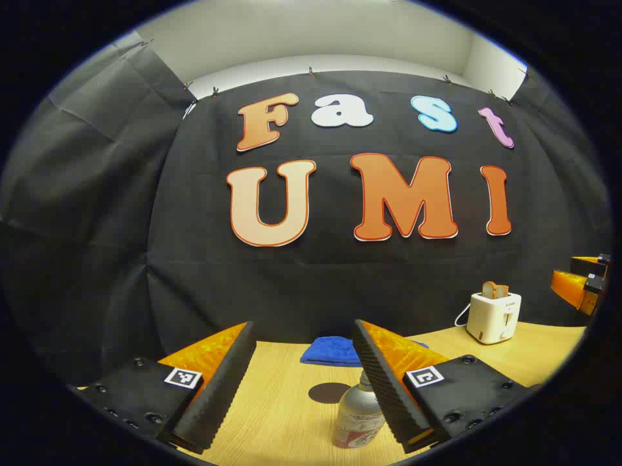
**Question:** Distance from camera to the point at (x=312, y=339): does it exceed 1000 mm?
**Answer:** No.

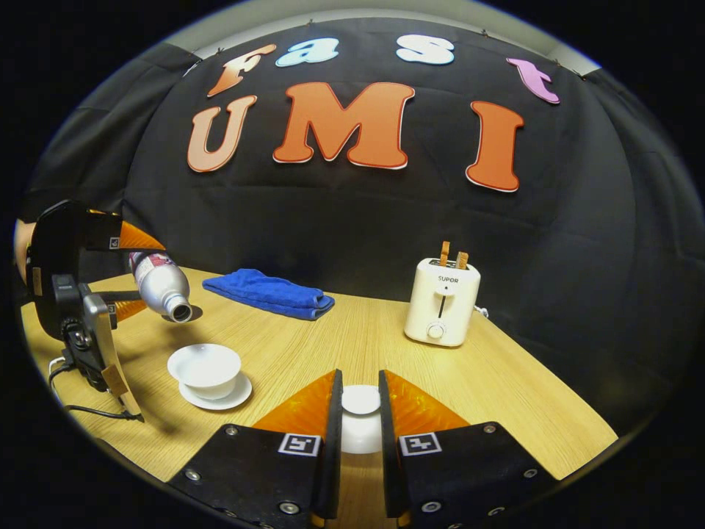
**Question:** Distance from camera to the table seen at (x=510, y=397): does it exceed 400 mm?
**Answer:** No.

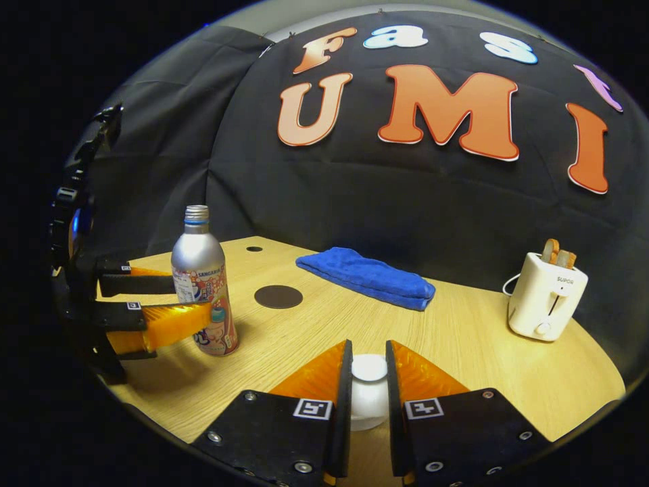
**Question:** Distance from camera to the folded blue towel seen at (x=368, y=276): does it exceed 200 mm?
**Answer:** Yes.

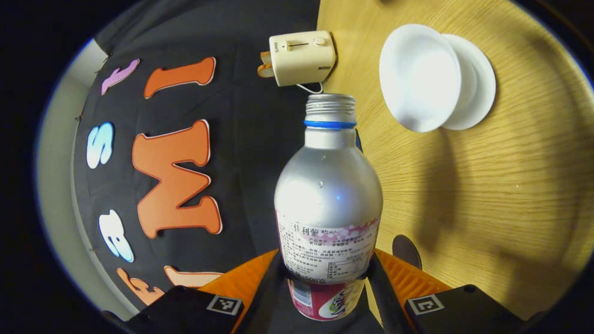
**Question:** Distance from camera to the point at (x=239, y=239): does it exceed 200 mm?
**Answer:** Yes.

